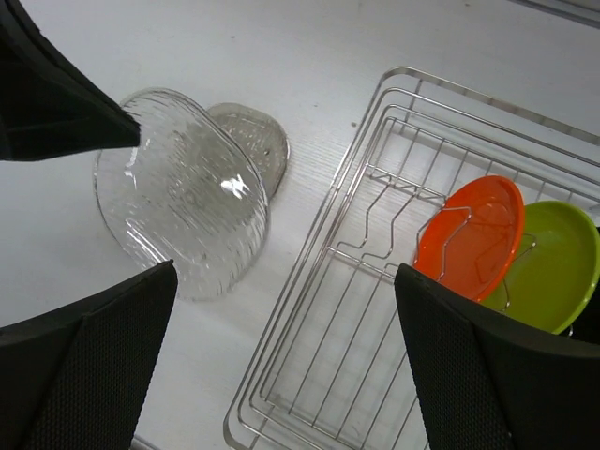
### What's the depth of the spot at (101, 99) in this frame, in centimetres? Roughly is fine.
24 centimetres

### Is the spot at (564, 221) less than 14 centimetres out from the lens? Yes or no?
no

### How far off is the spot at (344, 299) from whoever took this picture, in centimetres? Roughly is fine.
45 centimetres

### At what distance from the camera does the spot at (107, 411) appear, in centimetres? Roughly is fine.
10 centimetres

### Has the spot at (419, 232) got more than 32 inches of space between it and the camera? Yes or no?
no

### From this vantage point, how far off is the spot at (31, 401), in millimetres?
69 millimetres

